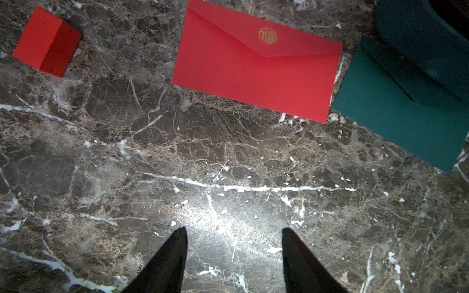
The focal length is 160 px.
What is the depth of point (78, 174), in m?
0.210
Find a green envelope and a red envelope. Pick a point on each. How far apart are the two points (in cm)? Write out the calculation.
Green envelope: at (393, 100), depth ≈ 24.5 cm
Red envelope: at (250, 60), depth ≈ 22.6 cm
Difference in the image plane ≈ 22.2 cm
Depth difference = 24.5 - 22.6 = 1.9 cm
Distance = √(difference in the image plane² + depth difference²) = √(22.2² + 1.9²) = 22.3 cm
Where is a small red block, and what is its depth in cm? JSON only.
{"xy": [47, 44], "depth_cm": 17.8}
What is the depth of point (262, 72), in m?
0.227
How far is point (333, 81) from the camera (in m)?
0.236
